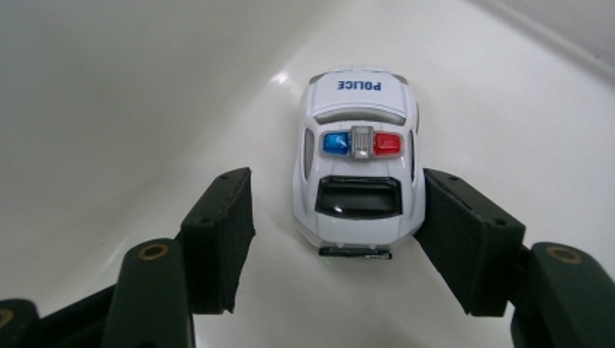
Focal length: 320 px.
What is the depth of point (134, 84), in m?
0.088
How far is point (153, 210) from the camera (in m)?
0.121
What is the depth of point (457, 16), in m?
0.128
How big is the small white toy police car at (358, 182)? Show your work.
Physical size ≈ 6.0 cm
Edges: (358, 67), (358, 255)
Size in the image = 255 - 67 = 188 px
